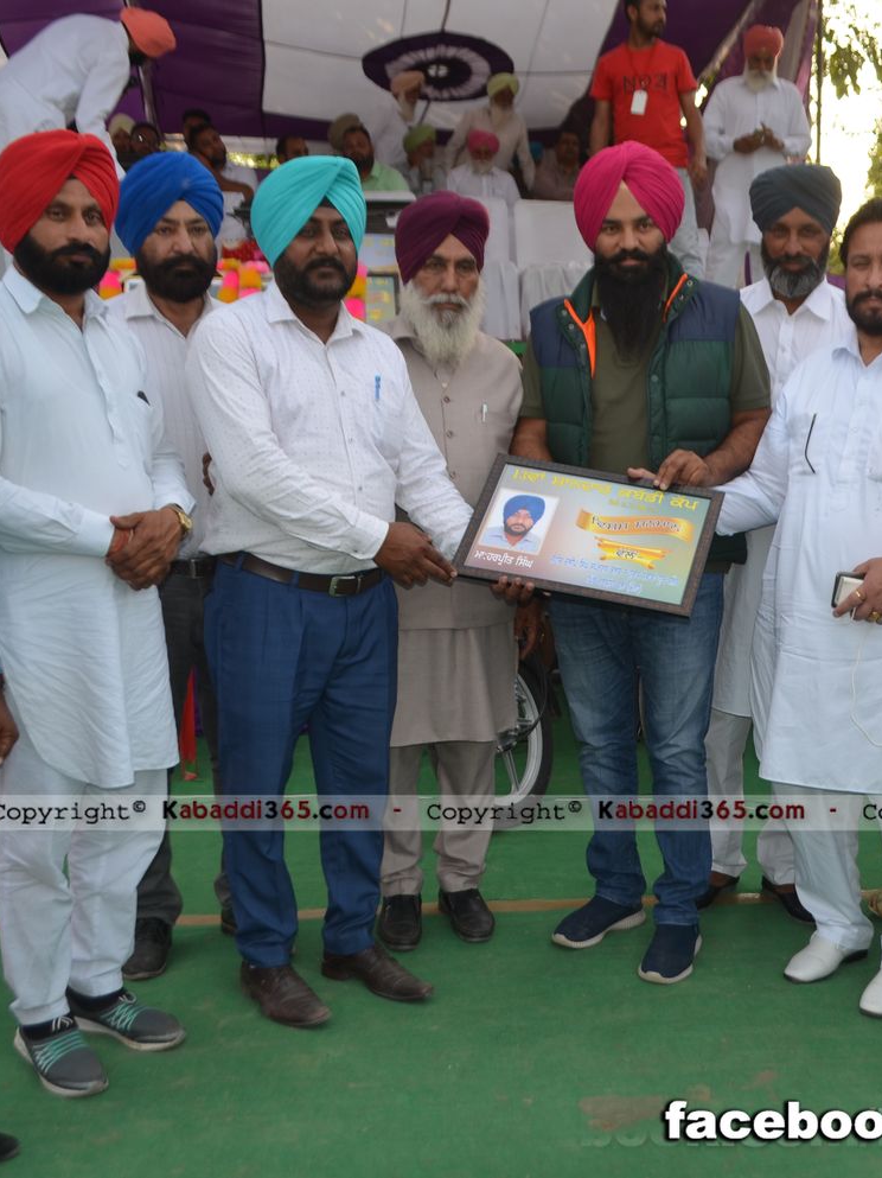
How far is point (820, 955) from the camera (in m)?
3.12
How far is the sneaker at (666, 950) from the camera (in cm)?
315.3
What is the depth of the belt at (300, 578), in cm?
284.0
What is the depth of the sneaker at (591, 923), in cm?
332.5
